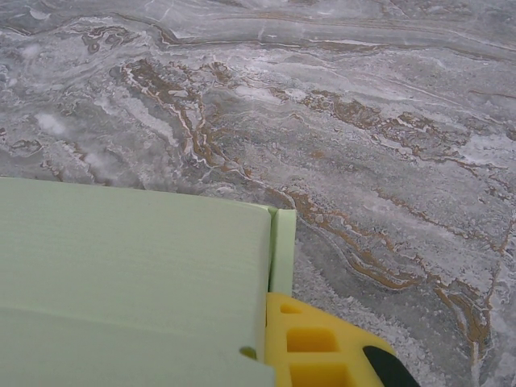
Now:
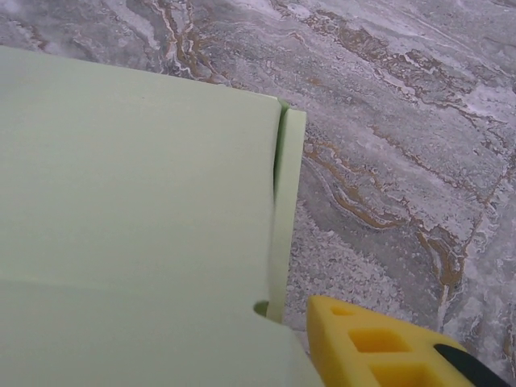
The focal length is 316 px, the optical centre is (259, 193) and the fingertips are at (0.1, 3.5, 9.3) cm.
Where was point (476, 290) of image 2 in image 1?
[508, 345]
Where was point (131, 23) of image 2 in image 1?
[153, 127]
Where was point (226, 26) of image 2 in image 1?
[234, 117]
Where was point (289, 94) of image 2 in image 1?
[296, 170]
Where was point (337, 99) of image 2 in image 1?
[340, 168]
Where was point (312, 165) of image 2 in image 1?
[324, 234]
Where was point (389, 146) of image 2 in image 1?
[394, 206]
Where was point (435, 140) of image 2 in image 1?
[439, 194]
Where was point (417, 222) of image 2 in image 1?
[434, 279]
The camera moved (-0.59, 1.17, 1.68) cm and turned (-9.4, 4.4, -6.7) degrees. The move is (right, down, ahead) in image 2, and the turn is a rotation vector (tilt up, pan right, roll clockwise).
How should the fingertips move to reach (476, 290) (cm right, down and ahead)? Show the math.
Same point in image 1: (508, 345)
Lens distortion: small
With the camera's turn undone = (508, 345) rotated by (9.4, -4.4, 6.7) degrees = (443, 302)
Shift in x = 443 − 476 = -33 px
Pixels from centre = 443 − 259 = 184 px
Depth = (focal length × move right − pixels from centre × move ahead) / shift = (316 × (-0.59) − 184 × 1.68) / (-33) = (-186.44 − 309.12) / (-33) = -495.56 / (-33) = 15.0 cm
Right of the camera = (x − centre x) × depth / focal length = (476 − 259) × 15.0 / 316 = 10.3 cm
Down from the camera = (y − centre y) × depth / focal length = (290 − 193) × 15.0 / 316 = 4.6 cm
From the fingertips = (right, down, depth) − fingertips = (10.3, 4.6, 15.0) − (0.1, 3.5, 9.3) = (10.2, 1.1, 5.7) cm
Between the fingers? no
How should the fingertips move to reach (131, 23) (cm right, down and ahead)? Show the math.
Same point in image 1: (153, 127)
Lens distortion: small
With the camera's turn undone = (153, 127) rotated by (9.4, -4.4, 6.7) degrees = (131, 53)
Shift in y = 53 − 23 = 30 px
Pixels from centre = 53 − 193 = -140 px
Depth = (focal length × move down − pixels from centre × move ahead) / shift = (316 × 1.17 − (-140) × 1.68) / 30 = (369.72 − (-235.2)) / 30 = 604.92 / 30 = 20.2 cm
Right of the camera = (x − centre x) × depth / focal length = (131 − 259) × 20.2 / 316 = -8.2 cm
Down from the camera = (y − centre y) × depth / focal length = (23 − 193) × 20.2 / 316 = -10.9 cm
From the fingertips = (right, down, depth) − fingertips = (-8.2, -10.9, 20.2) − (0.1, 3.5, 9.3) = (-8.3, -14.4, 10.9) cm
Between the fingers? no
